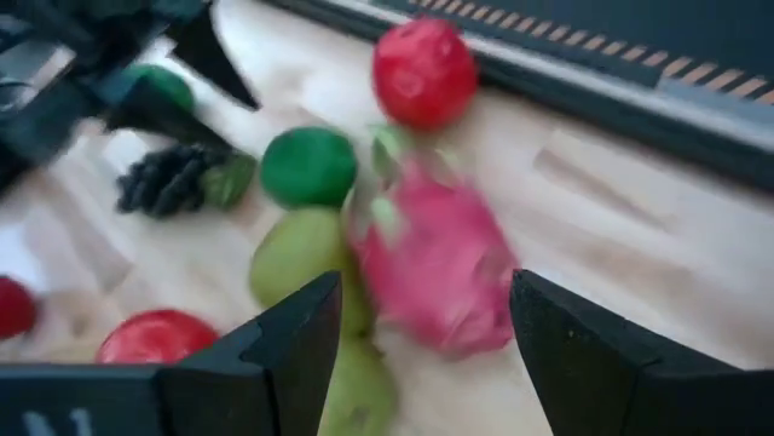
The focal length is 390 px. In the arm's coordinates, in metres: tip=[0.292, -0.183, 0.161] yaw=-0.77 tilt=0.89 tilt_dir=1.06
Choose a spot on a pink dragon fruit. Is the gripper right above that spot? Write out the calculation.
Pink dragon fruit: pixel (442, 267)
Where the gripper would land: (478, 354)
Error right in the picture ~ -0.011 m
Error up in the picture ~ 0.038 m
Picture right, in the arm's axes = (cos(yaw), sin(yaw)) = (cos(-0.77), sin(-0.77)) = (0.718, -0.696)
Picture up, in the arm's axes = (-sin(yaw), cos(yaw)) = (0.696, 0.718)
Move = error right * picture right + error up * picture up = -0.011 * (0.718, -0.696) + 0.038 * (0.696, 0.718) = (0.019, 0.035) m
Target = tip + move = (0.292, -0.183) + (0.019, 0.035) = (0.311, -0.148) m
Distance to move = sqrt(0.019**2 + 0.035**2) = 0.040 m
Lined up (within 0.02 m)? 0.040 >= 0.02, so no
